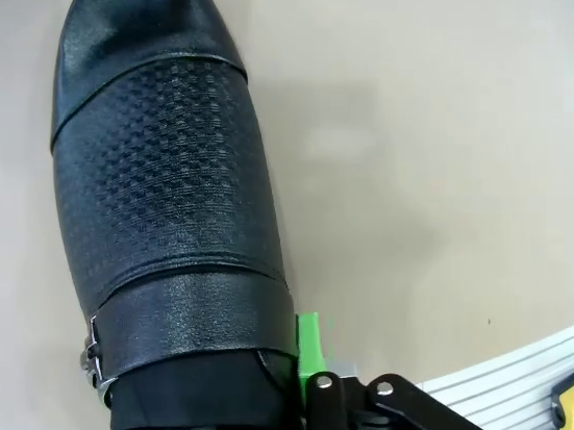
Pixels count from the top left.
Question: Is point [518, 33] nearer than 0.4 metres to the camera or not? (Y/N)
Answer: Y

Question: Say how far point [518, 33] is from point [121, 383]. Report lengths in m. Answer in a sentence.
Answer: In the real scene, point [518, 33] and point [121, 383] are separated by 0.239 metres, point to point.

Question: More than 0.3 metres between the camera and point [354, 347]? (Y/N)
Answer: N

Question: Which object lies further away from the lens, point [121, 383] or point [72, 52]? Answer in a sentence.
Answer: Of point [121, 383] and point [72, 52], the camera is farther from point [72, 52].

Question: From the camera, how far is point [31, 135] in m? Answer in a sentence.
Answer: In camera coordinates, point [31, 135] has a depth of 0.160 metres.

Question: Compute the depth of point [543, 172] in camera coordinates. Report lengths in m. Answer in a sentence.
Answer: Point [543, 172] is at a depth of 0.180 metres.

